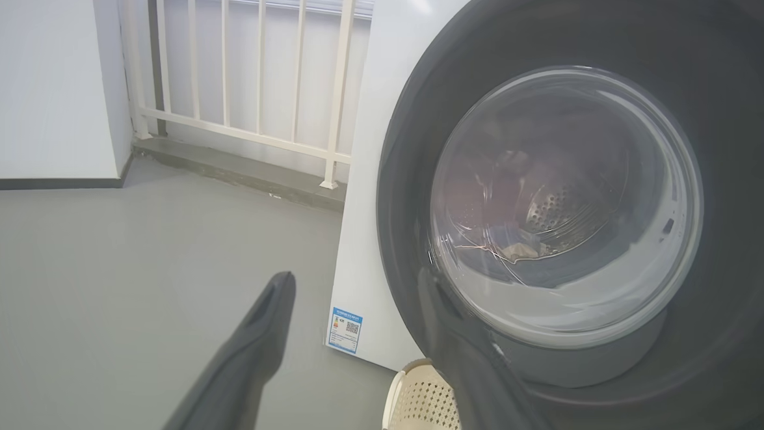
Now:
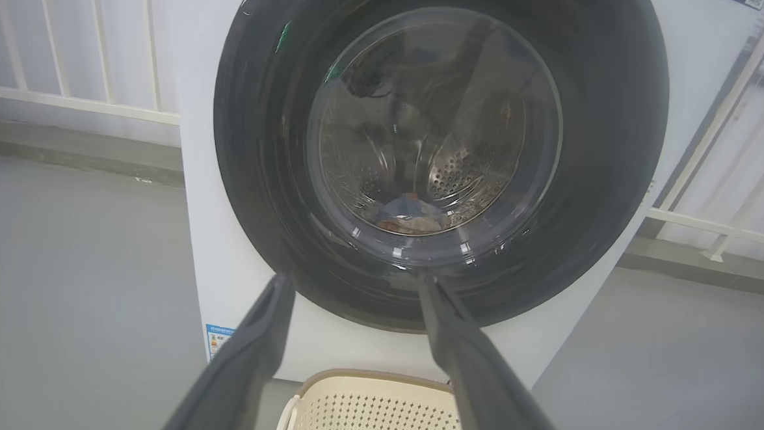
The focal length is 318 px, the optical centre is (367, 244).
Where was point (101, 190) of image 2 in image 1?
[242, 200]
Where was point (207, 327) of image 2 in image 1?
[333, 310]
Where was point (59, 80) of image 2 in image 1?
[224, 113]
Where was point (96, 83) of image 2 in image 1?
[249, 117]
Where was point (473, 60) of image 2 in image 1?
[579, 121]
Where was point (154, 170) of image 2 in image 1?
[282, 188]
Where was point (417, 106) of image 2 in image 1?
[529, 153]
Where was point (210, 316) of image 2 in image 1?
[337, 302]
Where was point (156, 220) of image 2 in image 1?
[282, 228]
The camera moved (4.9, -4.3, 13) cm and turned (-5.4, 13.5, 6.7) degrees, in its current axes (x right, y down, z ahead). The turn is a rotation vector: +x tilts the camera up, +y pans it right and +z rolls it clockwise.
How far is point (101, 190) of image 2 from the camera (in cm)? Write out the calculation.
Same point in image 1: (242, 200)
Lens distortion: too large to triangulate
Depth by eye ≈ 110.7 cm
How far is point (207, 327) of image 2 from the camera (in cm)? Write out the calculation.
Same point in image 1: (333, 310)
Lens distortion: small
Corrected for the turn = (333, 310) rotated by (5.4, -13.5, -6.7) degrees = (262, 290)
Parallax in x = 262 − 207 = 55 px
Pixels from centre = 262 − 367 = -105 px
Depth = (focal length × move right − pixels from centre × move ahead) ÷ parallax = (318 × 4.9 − (-105) × 13) ÷ 55 = (1558.2 − (-1365)) ÷ 55 = 2923.2 ÷ 55 = 53.1 cm
